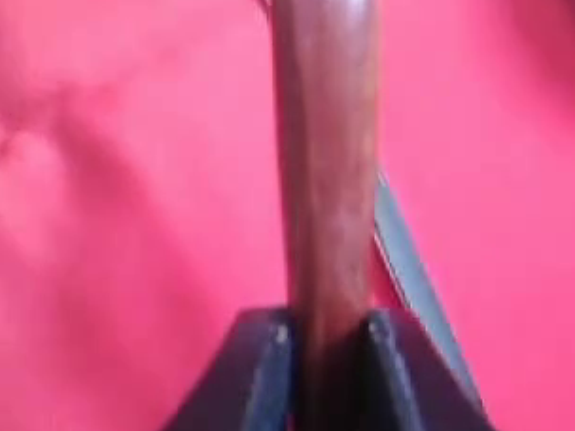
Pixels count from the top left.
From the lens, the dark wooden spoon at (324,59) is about 85 mm away.
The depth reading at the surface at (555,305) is 280 mm.
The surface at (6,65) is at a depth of 235 mm.
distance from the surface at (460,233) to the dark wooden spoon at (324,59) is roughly 193 mm
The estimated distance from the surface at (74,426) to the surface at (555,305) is 141 mm.
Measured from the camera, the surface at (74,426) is 247 mm away.
